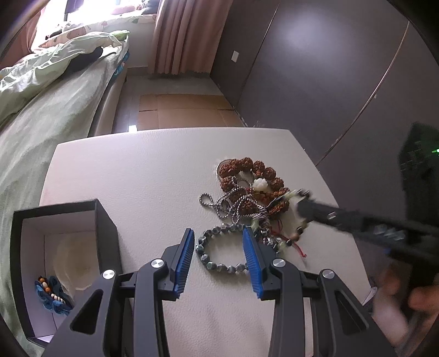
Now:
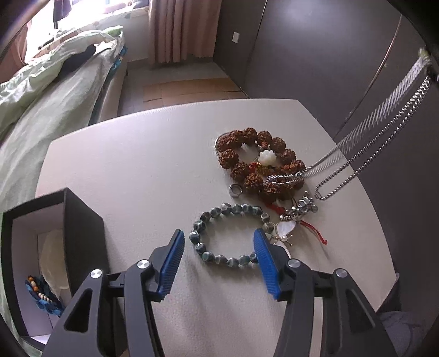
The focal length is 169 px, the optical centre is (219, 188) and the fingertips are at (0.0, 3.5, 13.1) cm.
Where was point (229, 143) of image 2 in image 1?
[230, 170]
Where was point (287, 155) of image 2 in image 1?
[277, 183]
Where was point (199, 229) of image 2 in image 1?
[203, 243]
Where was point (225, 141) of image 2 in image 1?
[227, 169]
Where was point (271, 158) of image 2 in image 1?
[263, 185]
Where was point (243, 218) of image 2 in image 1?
[238, 236]
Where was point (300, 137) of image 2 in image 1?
[288, 166]
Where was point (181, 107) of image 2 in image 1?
[186, 130]
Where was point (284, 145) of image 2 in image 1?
[275, 174]
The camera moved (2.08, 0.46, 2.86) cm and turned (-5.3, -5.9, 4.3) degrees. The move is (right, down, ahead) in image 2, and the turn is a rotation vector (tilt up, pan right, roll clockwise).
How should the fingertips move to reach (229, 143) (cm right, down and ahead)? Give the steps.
Same point in image 1: (230, 170)
Lens distortion: small
Corrected for the turn = (230, 170) rotated by (5.3, 5.9, -4.3) degrees = (246, 152)
Disparity in x = 246 - 229 = 17 px
Pixels from centre = 246 - 219 = 27 px
Depth = (focal length * move right - pixels from centre * move ahead) / disparity = (169 * 2.08 - 27 * 2.86) / 17 = (351.52 - 77.22) / 17 = 274.3 / 17 = 16.1 cm
Right of the camera = (x - centre x) * depth / focal length = (229 - 219) * 16.1 / 169 = 1.0 cm
Down from the camera = (y - centre y) * depth / focal length = (143 - 188) * 16.1 / 169 = -4.3 cm
From the fingertips = (right, down, depth) - fingertips = (1.0, -4.3, 16.1) - (0.0, 3.5, 13.1) = (1.0, -7.8, 3.0) cm
If I closed now, would that point be between the fingertips? no
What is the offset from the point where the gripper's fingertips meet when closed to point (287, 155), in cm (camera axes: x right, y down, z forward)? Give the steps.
Same point in image 1: (277, 183)
Lens distortion: too large to triangulate
Estimated depth ≈ 17.3 cm
Right of the camera ≈ 7.5 cm
Down from the camera ≈ -3.6 cm
From the fingertips = (right, down, depth) - fingertips = (7.5, -3.6, 17.3) - (0.0, 3.5, 13.1) = (7.5, -7.1, 4.2) cm
If I closed now, would that point be between the fingertips? no
